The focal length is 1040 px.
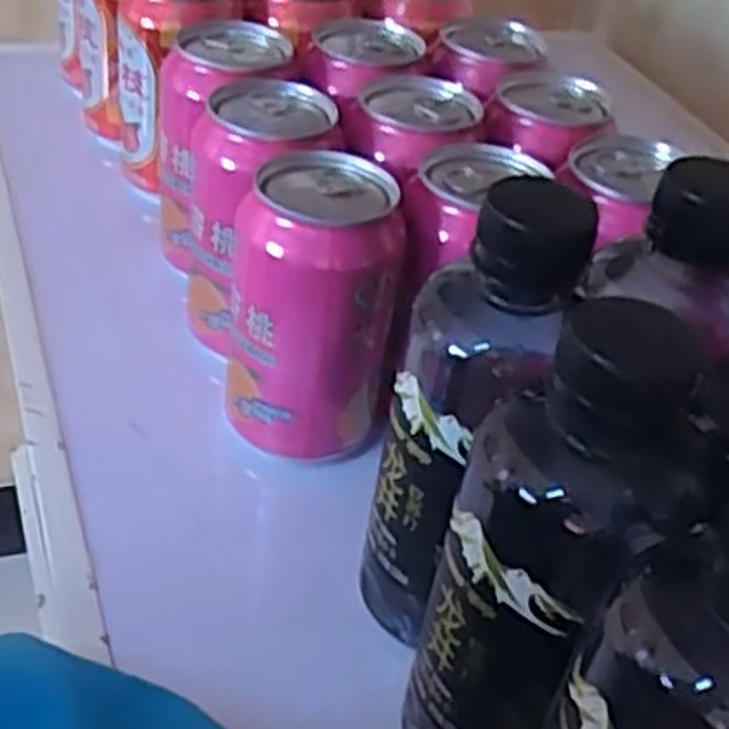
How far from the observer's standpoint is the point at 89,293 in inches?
28.24

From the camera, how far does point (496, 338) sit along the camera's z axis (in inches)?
11.72

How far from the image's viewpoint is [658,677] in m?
0.220

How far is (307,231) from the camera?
0.372m

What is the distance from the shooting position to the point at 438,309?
0.309 meters

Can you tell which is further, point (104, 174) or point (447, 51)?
point (104, 174)

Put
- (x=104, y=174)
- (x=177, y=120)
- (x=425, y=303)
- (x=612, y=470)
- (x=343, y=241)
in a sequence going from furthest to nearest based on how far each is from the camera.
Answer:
(x=104, y=174), (x=177, y=120), (x=343, y=241), (x=425, y=303), (x=612, y=470)

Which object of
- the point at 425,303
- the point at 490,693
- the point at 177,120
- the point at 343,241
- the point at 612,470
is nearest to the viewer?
the point at 612,470

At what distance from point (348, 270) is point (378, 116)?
0.098 meters

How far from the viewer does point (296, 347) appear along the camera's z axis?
0.398 metres

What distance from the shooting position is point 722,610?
0.216m

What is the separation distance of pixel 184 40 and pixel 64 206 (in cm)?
26.9

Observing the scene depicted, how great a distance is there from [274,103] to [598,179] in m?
0.135

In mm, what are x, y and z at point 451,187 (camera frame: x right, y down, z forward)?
(33, -66, 401)

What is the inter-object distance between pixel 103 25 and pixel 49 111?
120 millimetres

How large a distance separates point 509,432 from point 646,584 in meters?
0.054

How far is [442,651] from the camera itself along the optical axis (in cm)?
29.0

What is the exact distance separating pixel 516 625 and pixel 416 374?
82 mm

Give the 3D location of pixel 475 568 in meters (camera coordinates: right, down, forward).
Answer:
(0.029, 0.053, 0.267)

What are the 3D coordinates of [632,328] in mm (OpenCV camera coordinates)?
(62, -8, 244)

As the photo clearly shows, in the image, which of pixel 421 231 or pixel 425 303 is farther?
pixel 421 231

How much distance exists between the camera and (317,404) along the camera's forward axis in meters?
0.413

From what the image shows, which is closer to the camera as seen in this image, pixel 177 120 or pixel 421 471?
pixel 421 471
